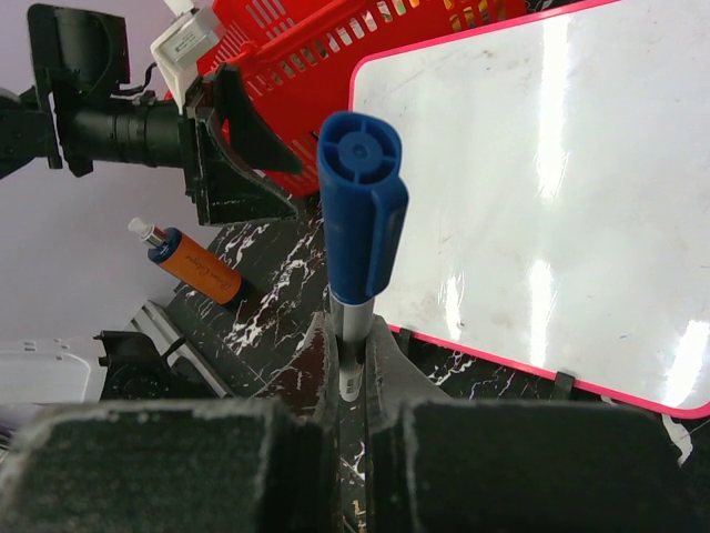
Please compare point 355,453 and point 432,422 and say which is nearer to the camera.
Point 355,453 and point 432,422 differ in depth, and the closer of them is point 432,422.
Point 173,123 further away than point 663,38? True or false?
True
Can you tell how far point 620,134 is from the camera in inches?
The distance between the lens and point 620,134 is 11.3 in.
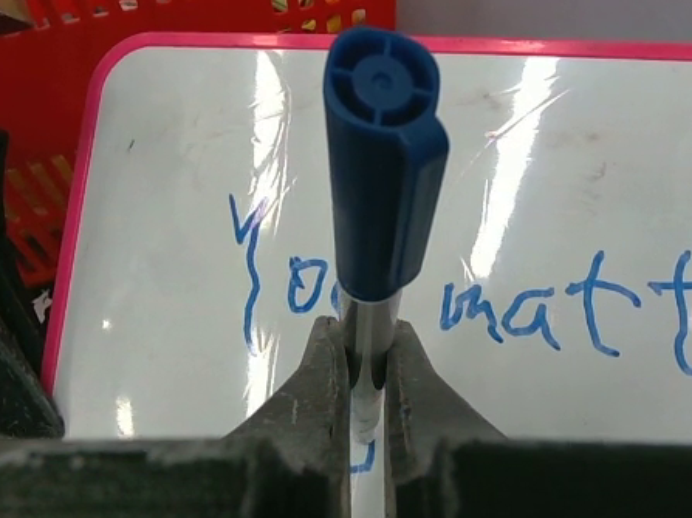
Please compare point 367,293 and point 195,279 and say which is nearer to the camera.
Point 367,293 and point 195,279 differ in depth, and the closer of them is point 367,293.
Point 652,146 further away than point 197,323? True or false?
False
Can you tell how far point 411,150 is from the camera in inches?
The distance between the lens and point 411,150 is 2.5 in.
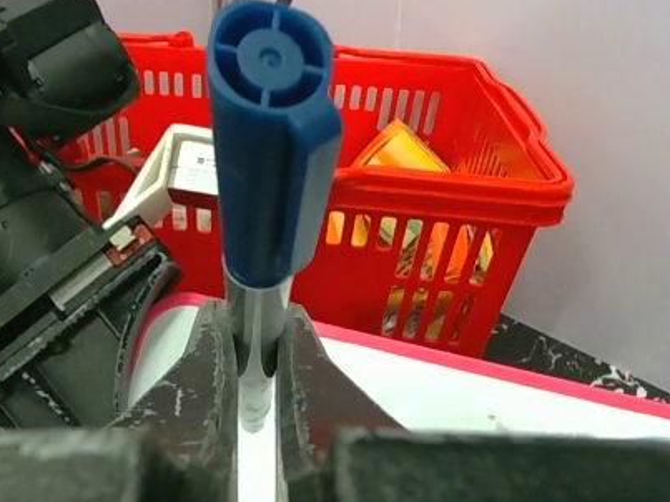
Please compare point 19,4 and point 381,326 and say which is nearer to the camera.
Point 19,4 and point 381,326 differ in depth, and the closer of them is point 19,4.
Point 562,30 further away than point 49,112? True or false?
True
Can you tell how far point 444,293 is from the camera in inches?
The distance between the lens and point 444,293 is 17.0 in.
